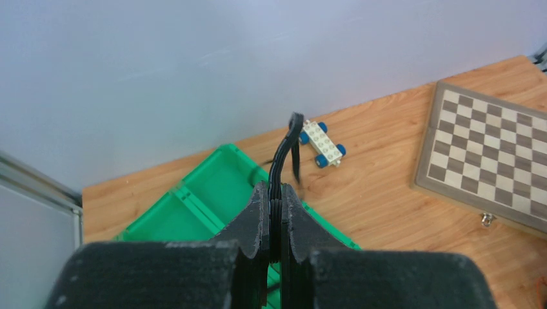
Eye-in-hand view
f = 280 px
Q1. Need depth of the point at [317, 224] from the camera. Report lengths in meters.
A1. Roughly 0.092 m

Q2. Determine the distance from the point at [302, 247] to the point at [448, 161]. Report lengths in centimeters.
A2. Roughly 58.3 cm

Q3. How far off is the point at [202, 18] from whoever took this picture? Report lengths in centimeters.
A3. Roughly 33.8 cm

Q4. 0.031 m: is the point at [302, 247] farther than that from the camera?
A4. Yes

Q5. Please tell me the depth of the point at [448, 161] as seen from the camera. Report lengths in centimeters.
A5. Roughly 55.0 cm

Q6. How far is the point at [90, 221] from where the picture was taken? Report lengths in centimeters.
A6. Roughly 51.4 cm

